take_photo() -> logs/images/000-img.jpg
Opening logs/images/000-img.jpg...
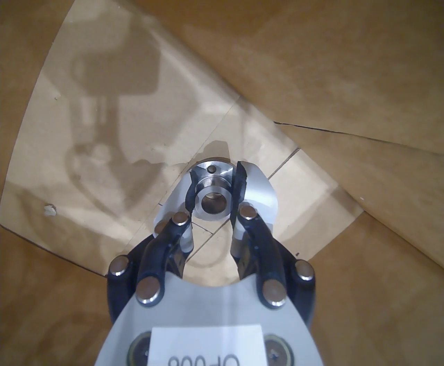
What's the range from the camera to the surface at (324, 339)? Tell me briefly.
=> 12.6 cm, roughly.
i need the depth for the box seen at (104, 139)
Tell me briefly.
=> About 11.1 cm.
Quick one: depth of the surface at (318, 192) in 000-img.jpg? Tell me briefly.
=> That's 14.0 cm.
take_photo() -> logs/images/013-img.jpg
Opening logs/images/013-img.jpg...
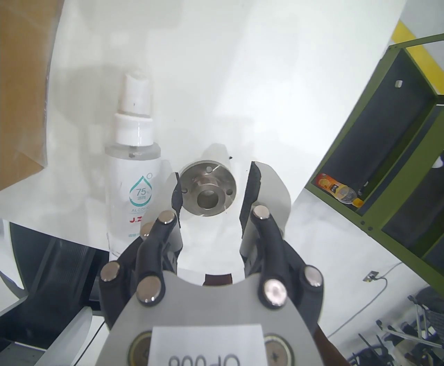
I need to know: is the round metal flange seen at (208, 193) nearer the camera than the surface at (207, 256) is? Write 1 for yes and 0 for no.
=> 1
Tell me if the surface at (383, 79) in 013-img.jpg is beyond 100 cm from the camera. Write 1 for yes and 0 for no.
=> 0
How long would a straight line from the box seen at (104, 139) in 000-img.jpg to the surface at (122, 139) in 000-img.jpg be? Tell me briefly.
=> About 1.2 cm.
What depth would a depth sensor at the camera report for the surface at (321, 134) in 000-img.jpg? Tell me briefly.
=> Depth: 7.4 cm.
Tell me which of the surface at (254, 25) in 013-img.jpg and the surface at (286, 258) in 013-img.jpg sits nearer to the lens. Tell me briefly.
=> The nearer one is the surface at (286, 258) in 013-img.jpg.
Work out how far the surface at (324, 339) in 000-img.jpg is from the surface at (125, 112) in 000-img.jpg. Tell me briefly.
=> The distance is about 23.4 cm.
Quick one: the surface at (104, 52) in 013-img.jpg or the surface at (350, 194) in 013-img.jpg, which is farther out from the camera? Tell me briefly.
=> The surface at (350, 194) in 013-img.jpg is the more distant one.
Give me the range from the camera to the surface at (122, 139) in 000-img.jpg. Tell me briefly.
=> That's 11.2 cm.
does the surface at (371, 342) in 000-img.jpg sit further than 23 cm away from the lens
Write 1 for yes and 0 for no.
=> 0
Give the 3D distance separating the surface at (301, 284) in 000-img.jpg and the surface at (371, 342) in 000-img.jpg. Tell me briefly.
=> It's about 11.8 cm.
